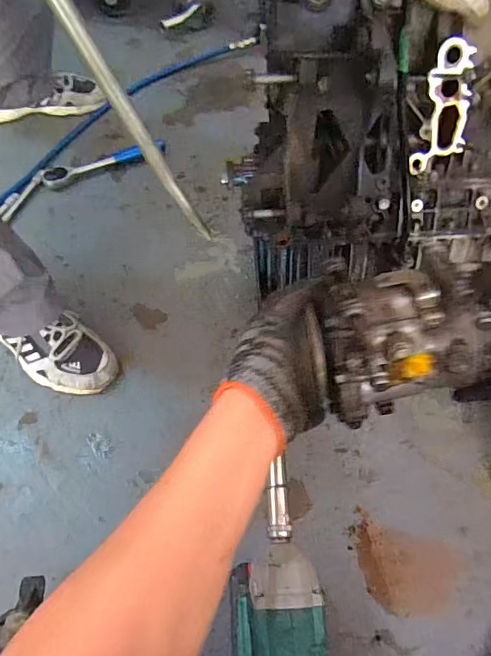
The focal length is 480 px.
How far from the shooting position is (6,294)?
2.140ft

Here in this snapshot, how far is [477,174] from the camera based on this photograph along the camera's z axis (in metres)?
0.608

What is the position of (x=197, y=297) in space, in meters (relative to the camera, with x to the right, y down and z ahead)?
(-0.082, -0.052, 0.823)

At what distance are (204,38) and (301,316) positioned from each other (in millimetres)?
1095

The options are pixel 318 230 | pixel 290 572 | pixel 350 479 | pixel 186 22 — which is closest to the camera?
pixel 290 572

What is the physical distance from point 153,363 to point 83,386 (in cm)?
11.1

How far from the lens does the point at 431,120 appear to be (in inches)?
21.72

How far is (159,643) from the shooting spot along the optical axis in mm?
265

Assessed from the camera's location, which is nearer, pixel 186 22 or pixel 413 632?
pixel 413 632

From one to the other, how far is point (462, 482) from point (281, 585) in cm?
43.0

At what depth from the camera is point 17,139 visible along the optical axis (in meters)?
1.045

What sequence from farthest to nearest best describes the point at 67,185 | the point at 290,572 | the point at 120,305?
the point at 67,185
the point at 120,305
the point at 290,572

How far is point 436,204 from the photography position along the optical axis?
605 mm

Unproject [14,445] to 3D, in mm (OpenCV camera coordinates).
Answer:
(-332, 169, 689)

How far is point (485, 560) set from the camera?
2.133 ft

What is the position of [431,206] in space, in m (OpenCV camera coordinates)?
(0.237, -0.154, 0.607)

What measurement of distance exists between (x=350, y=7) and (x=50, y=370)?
588mm

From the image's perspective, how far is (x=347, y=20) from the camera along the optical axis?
17.13 inches

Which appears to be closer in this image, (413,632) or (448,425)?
(413,632)

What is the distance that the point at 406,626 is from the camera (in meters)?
0.606

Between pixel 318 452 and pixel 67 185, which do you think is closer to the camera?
pixel 318 452

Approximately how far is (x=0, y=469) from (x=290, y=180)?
554 millimetres
